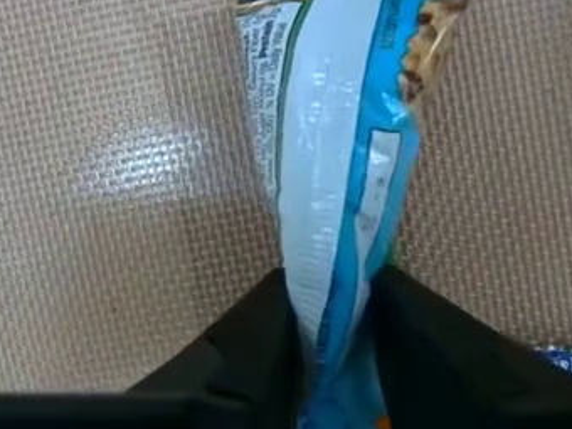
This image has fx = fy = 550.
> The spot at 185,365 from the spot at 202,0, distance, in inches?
about 3.0 inches
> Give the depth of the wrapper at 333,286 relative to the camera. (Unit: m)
about 0.087 metres
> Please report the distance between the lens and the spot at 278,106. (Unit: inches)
about 3.6 inches
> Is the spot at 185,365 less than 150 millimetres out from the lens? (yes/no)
yes
